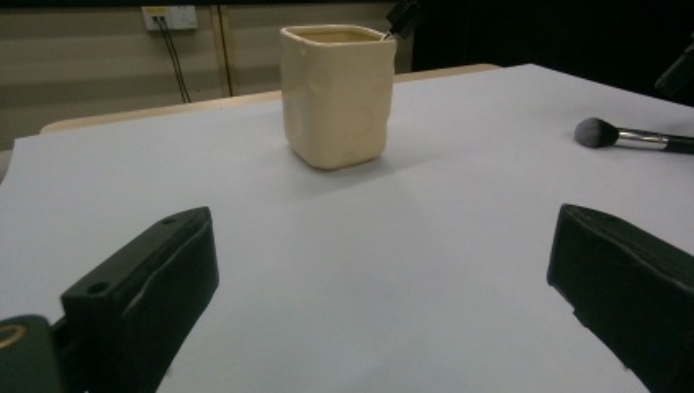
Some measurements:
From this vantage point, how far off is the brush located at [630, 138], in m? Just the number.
0.380
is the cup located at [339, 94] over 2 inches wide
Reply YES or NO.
YES.
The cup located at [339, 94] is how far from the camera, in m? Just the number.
0.278
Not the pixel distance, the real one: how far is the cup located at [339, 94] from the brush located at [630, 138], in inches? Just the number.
12.9
